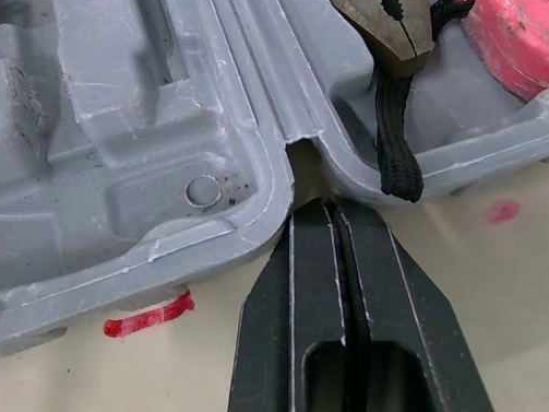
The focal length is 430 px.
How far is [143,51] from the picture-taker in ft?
0.313

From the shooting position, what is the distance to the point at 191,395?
0.090m

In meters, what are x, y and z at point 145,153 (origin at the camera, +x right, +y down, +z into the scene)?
(-0.029, -0.012, 0.097)

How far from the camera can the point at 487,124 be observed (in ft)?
0.325

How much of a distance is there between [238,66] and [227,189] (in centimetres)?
2.7

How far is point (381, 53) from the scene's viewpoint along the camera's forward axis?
9.9 centimetres

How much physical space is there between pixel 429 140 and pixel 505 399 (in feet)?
0.192

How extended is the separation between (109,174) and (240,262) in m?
0.041

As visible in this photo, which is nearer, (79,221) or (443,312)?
(443,312)

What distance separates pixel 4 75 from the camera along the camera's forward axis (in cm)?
9.4

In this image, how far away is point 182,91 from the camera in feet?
0.314

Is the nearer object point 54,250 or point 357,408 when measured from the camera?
point 357,408

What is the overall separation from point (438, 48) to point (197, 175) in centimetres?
7.1

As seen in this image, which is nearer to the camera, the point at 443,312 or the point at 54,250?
the point at 443,312

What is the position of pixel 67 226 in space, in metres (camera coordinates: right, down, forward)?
(-0.045, 0.004, 0.093)

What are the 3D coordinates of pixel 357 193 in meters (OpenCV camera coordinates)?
(0.016, -0.002, 0.082)

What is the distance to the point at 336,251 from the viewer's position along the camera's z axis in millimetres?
77

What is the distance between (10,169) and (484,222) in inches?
4.26

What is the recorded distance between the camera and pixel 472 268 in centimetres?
9.8

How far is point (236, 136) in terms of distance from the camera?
0.287 feet
